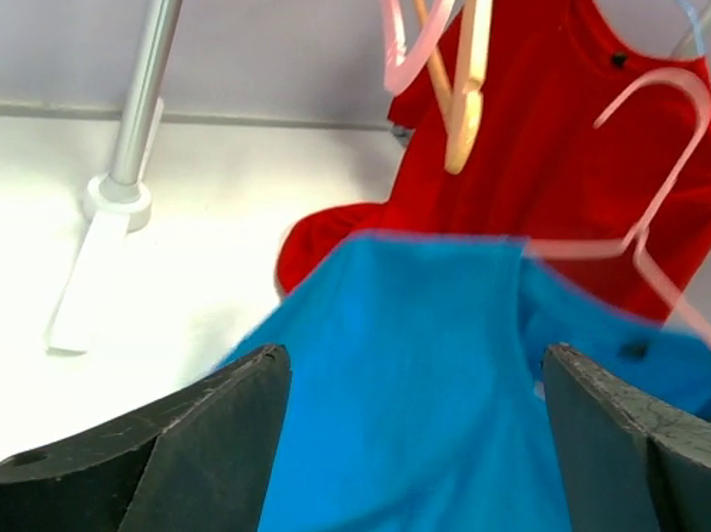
[INFO] pixel of the t-shirt: (404,442)
